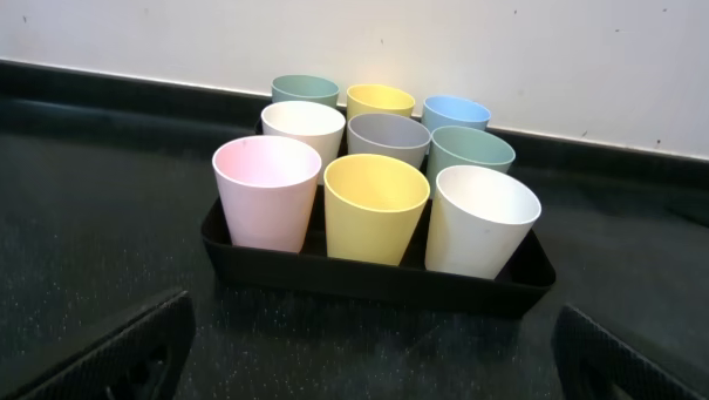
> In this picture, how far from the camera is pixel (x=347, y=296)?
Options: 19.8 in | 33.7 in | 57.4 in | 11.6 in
11.6 in
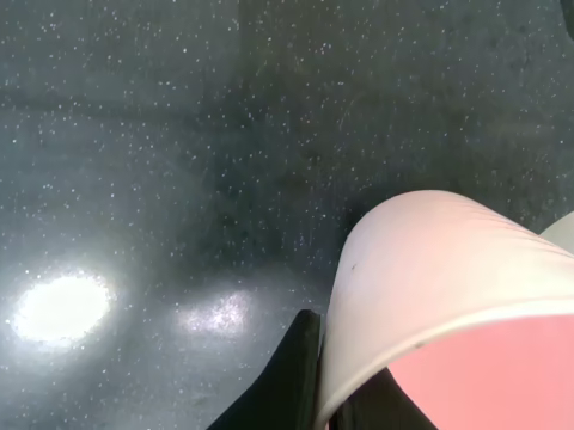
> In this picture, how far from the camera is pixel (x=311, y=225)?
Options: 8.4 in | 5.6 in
5.6 in
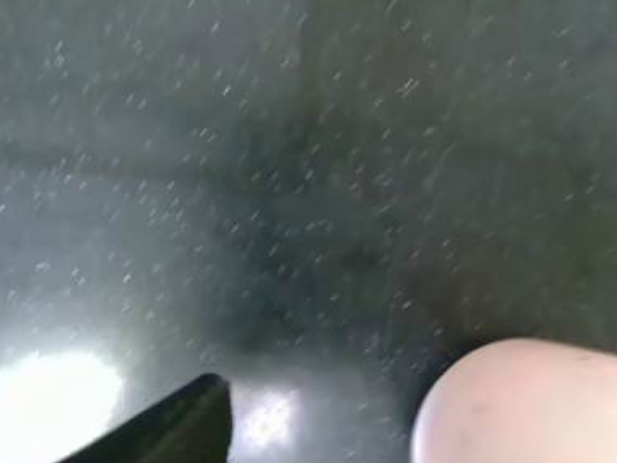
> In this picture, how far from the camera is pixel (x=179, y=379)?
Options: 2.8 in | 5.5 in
5.5 in
